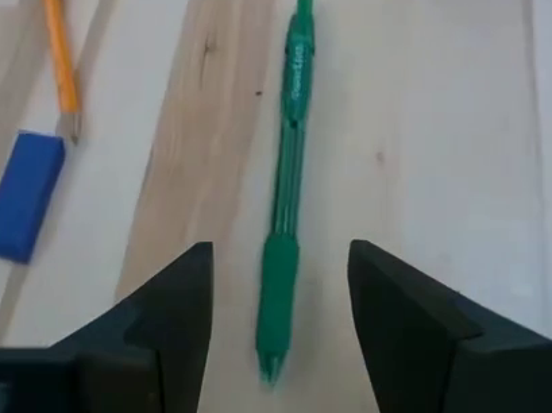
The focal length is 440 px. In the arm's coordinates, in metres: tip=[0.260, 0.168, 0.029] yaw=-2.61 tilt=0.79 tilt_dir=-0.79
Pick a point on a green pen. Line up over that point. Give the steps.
Green pen: at (282, 203)
Spot straight below the gripper: (287, 280)
Offset right in the picture ≈ 0.000 m
Offset up in the picture ≈ 0.026 m
Picture right, in the arm's axes = (cos(yaw), sin(yaw)) = (cos(-2.61), sin(-2.61)) = (-0.862, -0.507)
Picture up, in the arm's axes = (-sin(yaw), cos(yaw)) = (0.507, -0.862)
Move = offset right × picture right + offset up × picture up = 0.000 × (-0.862, -0.507) + 0.026 × (0.507, -0.862) = (0.013, -0.022) m
Target = tip + move = (0.260, 0.168) + (0.013, -0.022) = (0.273, 0.146) m
Length of the move = √(0.013² + (-0.022)²) = 0.026 m
Lined up to begin with (within 0.02 m)? 0.026 ≥ 0.02, so no
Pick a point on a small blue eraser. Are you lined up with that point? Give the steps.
Small blue eraser: at (23, 195)
Spot straight below the gripper: (287, 280)
Offset right in the picture ≈ -0.095 m
Offset up in the picture ≈ 0.033 m
Picture right, in the arm's axes = (cos(yaw), sin(yaw)) = (cos(-2.61), sin(-2.61)) = (-0.862, -0.507)
Picture up, in the arm's axes = (-sin(yaw), cos(yaw)) = (0.507, -0.862)
Move = offset right × picture right + offset up × picture up = -0.095 × (-0.862, -0.507) + 0.033 × (0.507, -0.862) = (0.099, 0.020) m
Target = tip + move = (0.260, 0.168) + (0.099, 0.020) = (0.359, 0.188) m
Length of the move = √(0.099² + 0.020²) = 0.101 m
Lined up (within 0.02 m)? 0.101 ≥ 0.02, so no
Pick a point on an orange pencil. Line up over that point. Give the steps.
Orange pencil: at (54, 34)
Spot straight below the gripper: (287, 280)
Offset right in the picture ≈ -0.097 m
Offset up in the picture ≈ 0.109 m
Picture right, in the arm's axes = (cos(yaw), sin(yaw)) = (cos(-2.61), sin(-2.61)) = (-0.862, -0.507)
Picture up, in the arm's axes = (-sin(yaw), cos(yaw)) = (0.507, -0.862)
Move = offset right × picture right + offset up × picture up = -0.097 × (-0.862, -0.507) + 0.109 × (0.507, -0.862) = (0.139, -0.045) m
Target = tip + move = (0.260, 0.168) + (0.139, -0.045) = (0.399, 0.123) m
Length of the move = √(0.139² + (-0.045)²) = 0.146 m
Lined up to begin with (within 0.02 m)? 0.146 ≥ 0.02, so no
